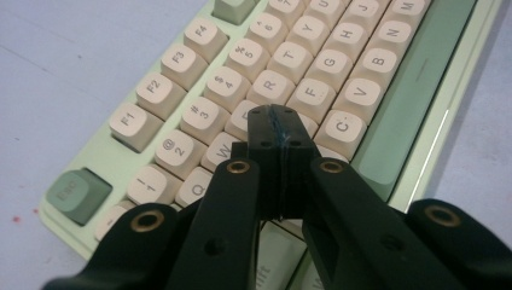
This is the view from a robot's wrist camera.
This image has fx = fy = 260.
Operator: For someone facing the lens head-on, which arm, right or left, could reach the keyboard at (365, 63) without crossing their body?
Robot: Left.
Operator: A mislabeled point sits on the green spacebar at (383, 151) although it was supposed to mark the green Esc key at (79, 191). Is the mistake an offset to the right or left?
Robot: Right.
